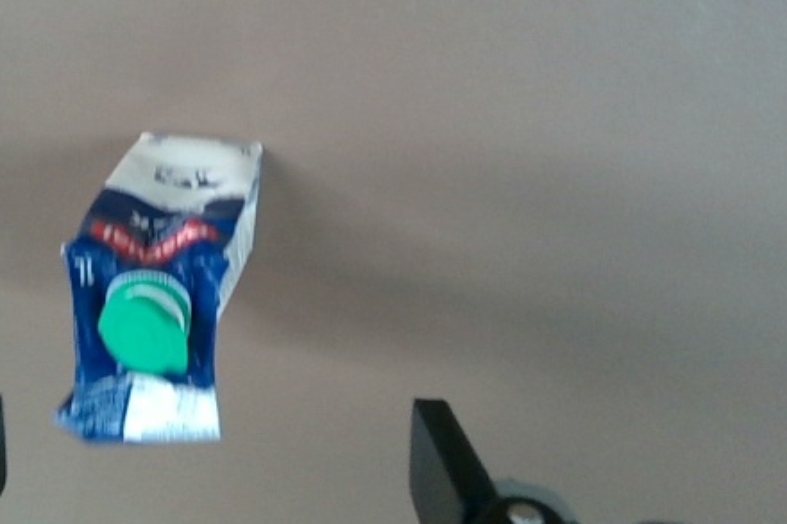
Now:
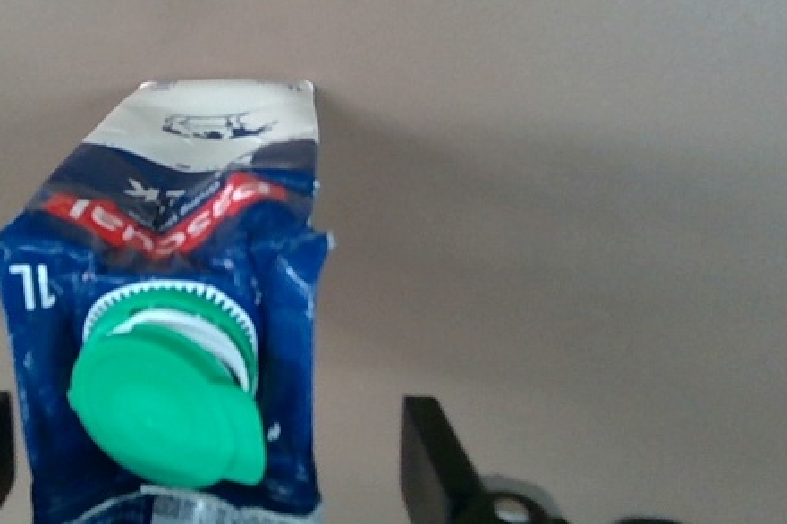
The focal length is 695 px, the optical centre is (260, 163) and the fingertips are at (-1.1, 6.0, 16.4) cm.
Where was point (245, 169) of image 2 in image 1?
[198, 216]
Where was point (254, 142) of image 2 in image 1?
[210, 193]
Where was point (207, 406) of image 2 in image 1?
[163, 336]
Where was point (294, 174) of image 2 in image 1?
[223, 222]
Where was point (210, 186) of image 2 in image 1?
[177, 224]
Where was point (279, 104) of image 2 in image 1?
[232, 164]
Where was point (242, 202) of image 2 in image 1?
[191, 239]
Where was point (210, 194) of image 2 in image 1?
[176, 229]
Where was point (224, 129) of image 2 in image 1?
[193, 180]
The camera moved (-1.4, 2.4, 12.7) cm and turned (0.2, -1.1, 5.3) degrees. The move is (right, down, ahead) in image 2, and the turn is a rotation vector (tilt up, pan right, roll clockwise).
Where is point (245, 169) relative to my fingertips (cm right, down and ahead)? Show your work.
In image 1: (198, 216)
Lens distortion: small
With the camera's turn undone = (198, 216) rotated by (-0.2, 1.1, -5.3) degrees = (217, 223)
Disparity in y = 223 - 169 = 54 px
Pixels from centre = 223 - 163 = 60 px
Depth = (focal length * move down - pixels from centre * move ahead) / disparity = (695 * 2.4 - 60 * 12.7) / 54 = (1668 - 762) / 54 = 906 / 54 = 16.8 cm
Right of the camera = (x - centre x) * depth / focal length = (245 - 260) * 16.8 / 695 = -0.4 cm
Down from the camera = (y - centre y) * depth / focal length = (169 - 163) * 16.8 / 695 = 0.1 cm
From the fingertips = (right, down, depth) - fingertips = (-0.4, 0.1, 16.8) - (-1.1, 6.0, 16.4) = (0.7, -5.9, 0.4) cm
Between the fingers? no
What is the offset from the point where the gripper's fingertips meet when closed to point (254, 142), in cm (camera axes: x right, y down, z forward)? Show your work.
In image 1: (210, 193)
Lens distortion: small
With the camera's turn undone = (210, 193) rotated by (-0.2, 1.1, -5.3) degrees = (226, 199)
Disparity in y = 199 - 142 = 57 px
Pixels from centre = 199 - 163 = 36 px
Depth = (focal length * move down - pixels from centre * move ahead) / disparity = (695 * 2.4 - 36 * 12.7) / 57 = (1668 - 457.2) / 57 = 1210.8 / 57 = 21.2 cm
Right of the camera = (x - centre x) * depth / focal length = (254 - 260) * 21.2 / 695 = -0.2 cm
Down from the camera = (y - centre y) * depth / focal length = (142 - 163) * 21.2 / 695 = -0.6 cm
From the fingertips = (right, down, depth) - fingertips = (-0.2, -0.6, 21.2) - (-1.1, 6.0, 16.4) = (0.9, -6.6, 4.8) cm
Between the fingers? no
